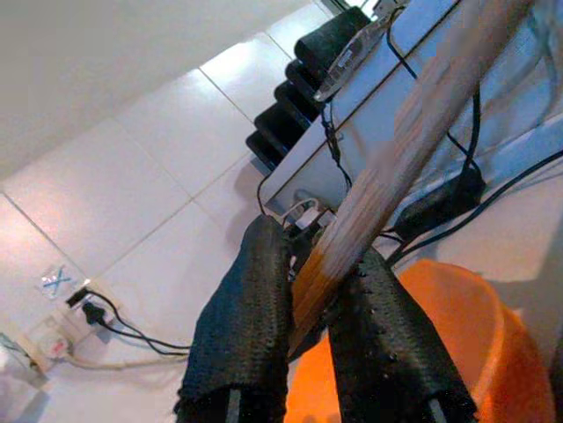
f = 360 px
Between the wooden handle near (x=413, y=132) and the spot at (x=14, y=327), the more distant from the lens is the spot at (x=14, y=327).
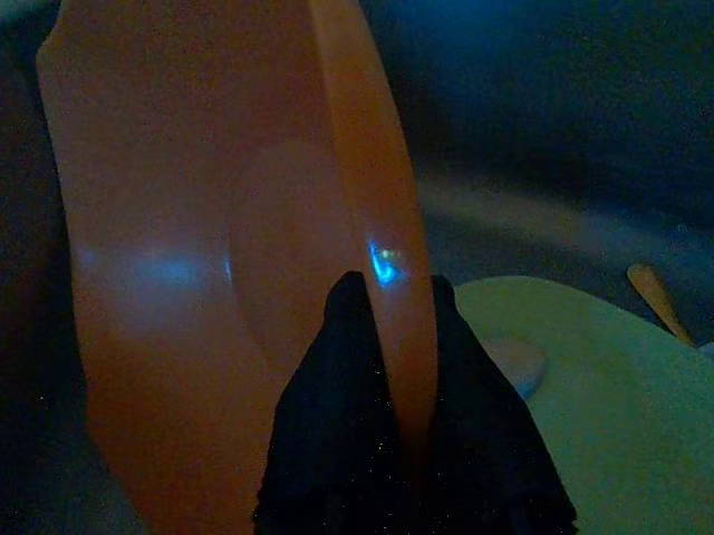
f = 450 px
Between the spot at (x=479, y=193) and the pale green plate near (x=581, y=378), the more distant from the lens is the spot at (x=479, y=193).
